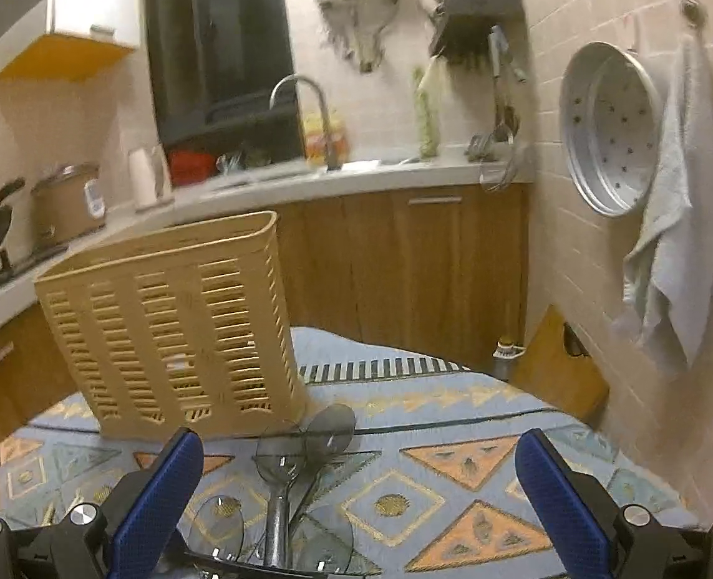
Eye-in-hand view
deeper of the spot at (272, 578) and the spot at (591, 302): The spot at (591, 302).
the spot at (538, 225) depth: 0.935 metres.
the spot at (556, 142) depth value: 0.743 metres.
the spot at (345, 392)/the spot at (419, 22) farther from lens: The spot at (419, 22).
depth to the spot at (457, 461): 0.224 metres.
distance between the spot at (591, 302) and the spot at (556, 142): 0.369 metres.
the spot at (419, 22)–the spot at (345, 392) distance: 1.551 metres.
